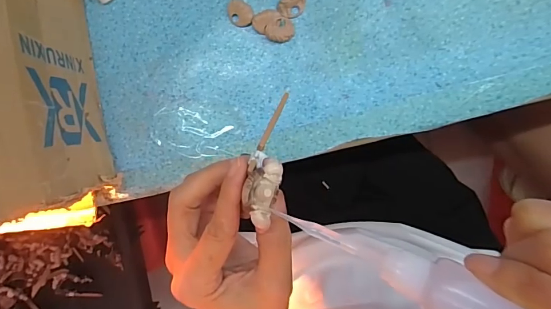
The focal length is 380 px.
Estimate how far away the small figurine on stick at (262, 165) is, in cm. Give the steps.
Edges: (285, 92), (256, 228)
Physical size ≈ 7.3 cm
Apparent size = √((285 - 256)² + (228 - 92)²) = 139 px
Distance from the camera = focal length · physical size / apparent size = 380 · 7.3 / 139 = 20.0 cm
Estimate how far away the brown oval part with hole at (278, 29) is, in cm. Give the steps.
Edges: (265, 30), (294, 30)
Physical size ≈ 2.5 cm
Apparent size = 294 - 265 = 29 px
Distance from the camera = focal length · physical size / apparent size = 380 · 2.5 / 29 = 32.8 cm
